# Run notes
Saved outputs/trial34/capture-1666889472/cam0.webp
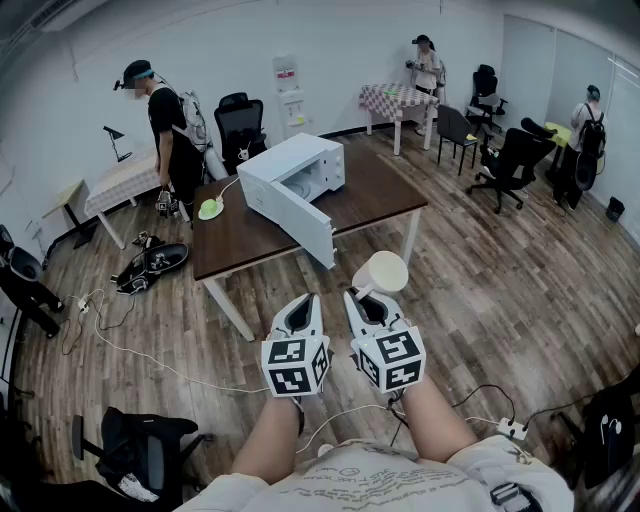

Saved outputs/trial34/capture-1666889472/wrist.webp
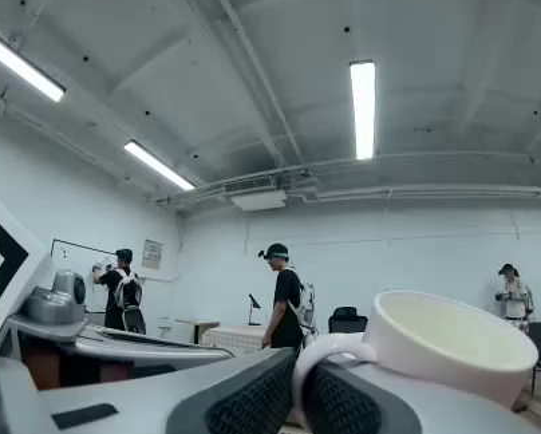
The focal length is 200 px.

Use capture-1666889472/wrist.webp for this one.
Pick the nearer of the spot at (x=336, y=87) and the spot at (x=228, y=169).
spot at (x=336, y=87)
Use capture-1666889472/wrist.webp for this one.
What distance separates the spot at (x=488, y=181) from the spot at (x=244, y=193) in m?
4.2
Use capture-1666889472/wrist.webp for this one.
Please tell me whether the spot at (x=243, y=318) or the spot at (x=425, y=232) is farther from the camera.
spot at (x=243, y=318)
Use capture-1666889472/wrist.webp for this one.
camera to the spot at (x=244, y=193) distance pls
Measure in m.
3.4
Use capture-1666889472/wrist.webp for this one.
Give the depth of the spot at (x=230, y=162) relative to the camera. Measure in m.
3.6
